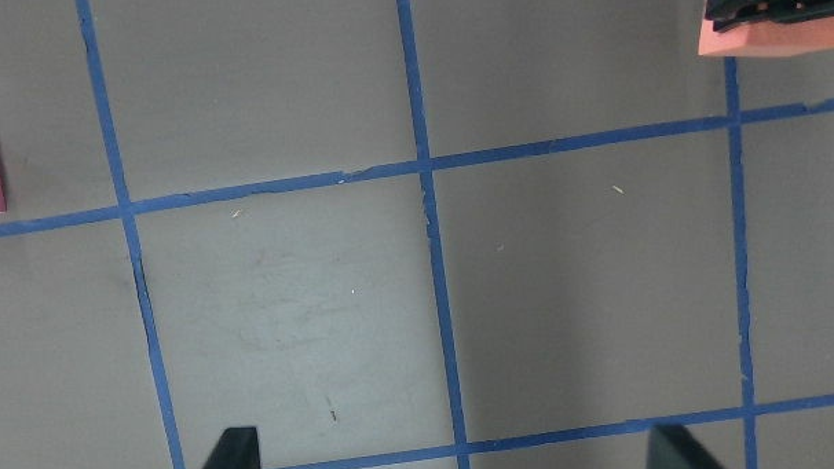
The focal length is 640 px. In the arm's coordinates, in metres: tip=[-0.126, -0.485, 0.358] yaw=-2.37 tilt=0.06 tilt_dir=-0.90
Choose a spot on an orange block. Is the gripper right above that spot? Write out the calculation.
Orange block: pixel (767, 37)
Spot straight below the gripper: (428, 266)
Offset right in the picture ~ 0.188 m
Offset up in the picture ~ 0.142 m
Picture right, in the arm's axes = (cos(yaw), sin(yaw)) = (cos(-2.37), sin(-2.37)) = (-0.717, -0.697)
Picture up, in the arm's axes = (-sin(yaw), cos(yaw)) = (0.697, -0.717)
Move = offset right * picture right + offset up * picture up = 0.188 * (-0.717, -0.697) + 0.142 * (0.697, -0.717) = (-0.036, -0.233) m
Target = tip + move = (-0.126, -0.485) + (-0.036, -0.233) = (-0.162, -0.718) m
Distance to move = sqrt((-0.036)**2 + (-0.233)**2) = 0.236 m
Lined up (within 0.02 m)? 0.236 >= 0.02, so no
